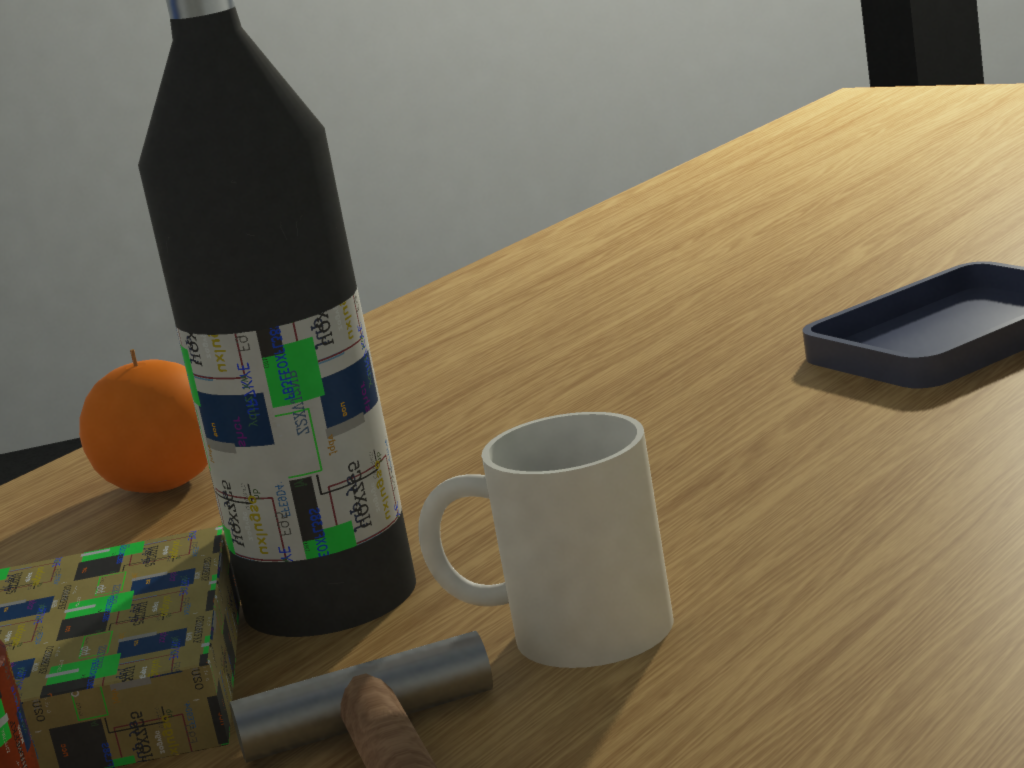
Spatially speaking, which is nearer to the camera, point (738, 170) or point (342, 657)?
point (342, 657)

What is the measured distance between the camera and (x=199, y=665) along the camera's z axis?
814mm

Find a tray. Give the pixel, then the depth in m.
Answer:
(926, 328), 1.185 m

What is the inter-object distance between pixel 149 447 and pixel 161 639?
0.914ft

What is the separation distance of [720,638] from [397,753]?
0.173 m

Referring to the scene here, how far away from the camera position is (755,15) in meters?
3.868

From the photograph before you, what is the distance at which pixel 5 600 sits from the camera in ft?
3.014

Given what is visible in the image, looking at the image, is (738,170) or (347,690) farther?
(738,170)

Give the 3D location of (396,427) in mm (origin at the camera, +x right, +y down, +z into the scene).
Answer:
(-72, 27, 1187)

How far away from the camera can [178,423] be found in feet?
3.647

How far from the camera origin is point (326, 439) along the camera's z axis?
0.891 metres

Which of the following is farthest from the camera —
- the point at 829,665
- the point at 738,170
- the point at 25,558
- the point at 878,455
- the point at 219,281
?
the point at 738,170

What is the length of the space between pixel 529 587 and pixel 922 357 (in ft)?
1.167

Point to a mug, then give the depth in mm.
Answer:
[566, 539], 819 mm

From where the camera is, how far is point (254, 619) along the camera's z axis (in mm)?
932

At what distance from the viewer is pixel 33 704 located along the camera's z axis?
0.811 meters

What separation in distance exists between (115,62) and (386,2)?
54.0cm

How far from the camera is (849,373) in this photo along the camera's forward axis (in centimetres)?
113.9

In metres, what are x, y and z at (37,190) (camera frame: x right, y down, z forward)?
(-0.934, -0.381, 3.750)
